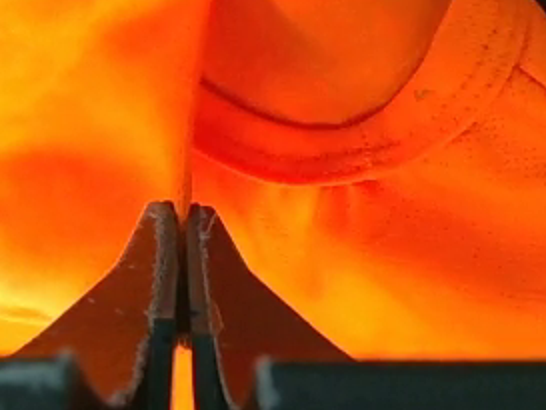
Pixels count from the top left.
1. Quick one: depth of pixel (441, 391) (millimetres)? Leave out the unit.
35
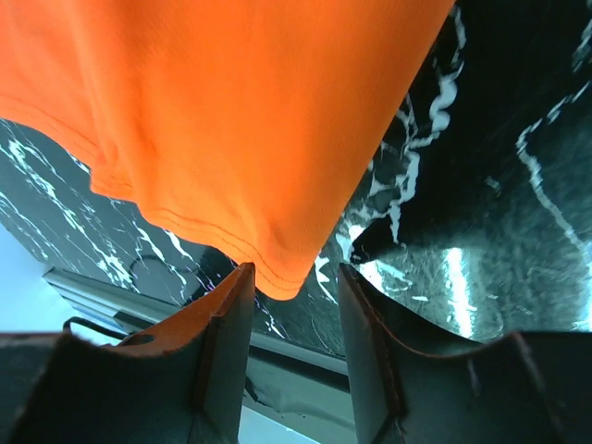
2. Quick one: depth of pixel (151, 42) (millimetres)? Leave out the unit.
117
